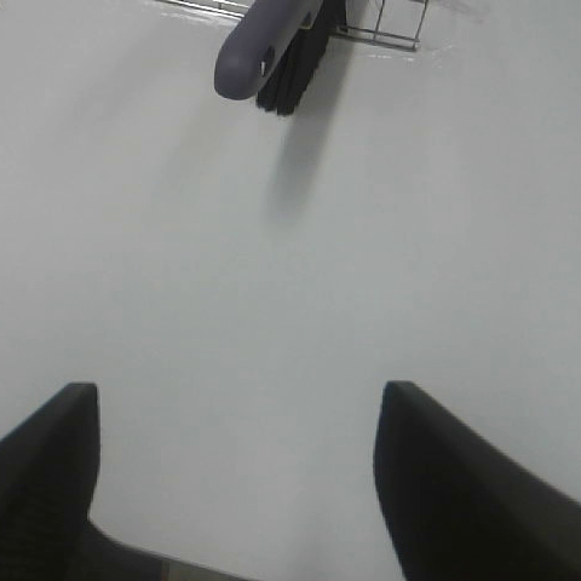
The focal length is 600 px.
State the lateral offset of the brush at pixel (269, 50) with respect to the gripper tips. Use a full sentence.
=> Relative to the jaws, the side-to-side position of the brush at pixel (269, 50) is 2.2 centimeters to the right.
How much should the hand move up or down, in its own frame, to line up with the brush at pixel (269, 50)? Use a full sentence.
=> The up/down move of the end effector in its own frame that lines it up with the brush at pixel (269, 50) is 6.6 centimeters up.
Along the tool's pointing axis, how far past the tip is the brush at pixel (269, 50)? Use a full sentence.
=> For the fingertips to be even with the brush at pixel (269, 50), the arm must advance 25.0 centimeters.
